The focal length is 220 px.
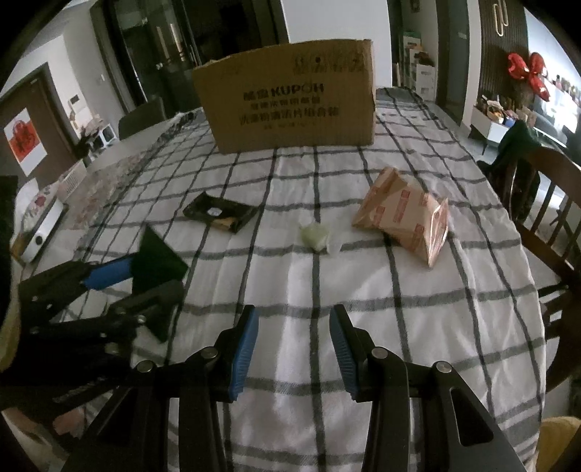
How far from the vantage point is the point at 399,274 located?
15.6 cm

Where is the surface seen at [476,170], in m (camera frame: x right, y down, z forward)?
(0.244, -0.106, 0.211)

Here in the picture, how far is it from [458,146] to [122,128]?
1.284m

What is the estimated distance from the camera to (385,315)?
0.141 meters

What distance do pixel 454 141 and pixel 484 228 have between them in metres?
0.193

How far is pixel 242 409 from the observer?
0.116m

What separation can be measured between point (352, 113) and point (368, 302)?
224 mm

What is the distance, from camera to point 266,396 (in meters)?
0.120

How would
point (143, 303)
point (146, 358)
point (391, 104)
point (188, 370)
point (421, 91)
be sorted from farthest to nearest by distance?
point (421, 91), point (391, 104), point (146, 358), point (143, 303), point (188, 370)

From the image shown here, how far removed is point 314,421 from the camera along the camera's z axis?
106mm

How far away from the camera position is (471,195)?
0.622 ft

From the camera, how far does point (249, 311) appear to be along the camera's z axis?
0.111 meters

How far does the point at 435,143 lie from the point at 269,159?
0.251m

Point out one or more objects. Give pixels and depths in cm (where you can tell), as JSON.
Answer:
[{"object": "wooden chair", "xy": [545, 203]}, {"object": "tan snack bag", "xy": [403, 214], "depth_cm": 15.6}, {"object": "cardboard box", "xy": [291, 109], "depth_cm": 24.3}, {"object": "packet", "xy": [156, 261]}, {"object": "small pale green sweet", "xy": [316, 236], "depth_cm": 18.1}]

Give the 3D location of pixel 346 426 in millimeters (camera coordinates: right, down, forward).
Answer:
(32, 106, 101)

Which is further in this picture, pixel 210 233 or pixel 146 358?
pixel 210 233

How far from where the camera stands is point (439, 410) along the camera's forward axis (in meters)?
0.045

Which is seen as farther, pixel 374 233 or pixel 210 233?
pixel 210 233
